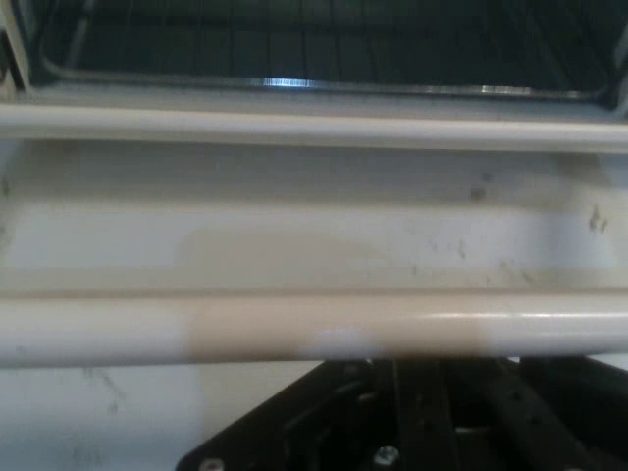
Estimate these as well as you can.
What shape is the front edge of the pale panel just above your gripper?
A long, straight, rounded bar
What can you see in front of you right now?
I see a close-up of what looks like the front of a small white oven, with a wire rack inside, a pale open door with a rounded edge, and part of a black gripper at the bottom.
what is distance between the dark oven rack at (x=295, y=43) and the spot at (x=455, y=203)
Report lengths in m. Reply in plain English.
It comes to 0.198 meters.
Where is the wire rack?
The wire rack is inside the dark oven-like compartment.
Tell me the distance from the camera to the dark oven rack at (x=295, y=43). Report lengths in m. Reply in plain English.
0.487 meters from the camera.
